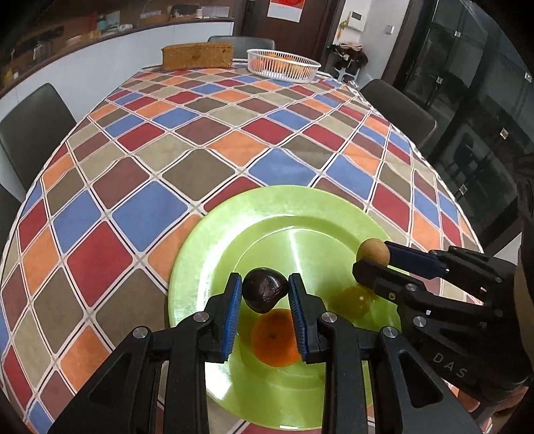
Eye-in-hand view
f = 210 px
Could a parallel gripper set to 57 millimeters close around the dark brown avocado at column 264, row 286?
Yes.

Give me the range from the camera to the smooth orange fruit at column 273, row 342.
The smooth orange fruit at column 273, row 342 appears at a camera distance of 11.0 centimeters.

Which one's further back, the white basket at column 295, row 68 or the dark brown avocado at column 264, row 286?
Of the white basket at column 295, row 68 and the dark brown avocado at column 264, row 286, the camera is farther from the white basket.

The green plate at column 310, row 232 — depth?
From the viewpoint of this photo, the green plate at column 310, row 232 is 19.7 centimeters away.

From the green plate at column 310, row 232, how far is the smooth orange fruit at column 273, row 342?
The distance of the green plate at column 310, row 232 from the smooth orange fruit at column 273, row 342 is about 11.5 centimeters.

